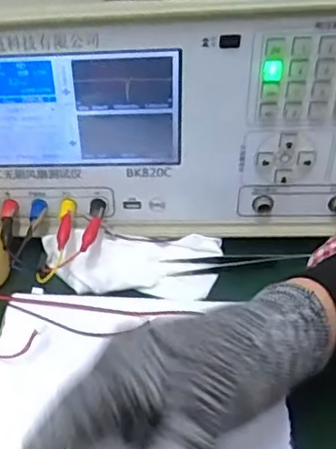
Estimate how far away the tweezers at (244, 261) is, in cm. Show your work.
Opposite edges: (164, 267), (309, 257)
Physical span across the line of sight ≈ 11.7 cm
Span in pixels = √((309 − 164)² + (267 − 257)²) = 145 px
Focal length ≈ 570 px
Depth = focal length × physical span / span in pixels = 570 × 11.7 / 145 = 46.0 cm
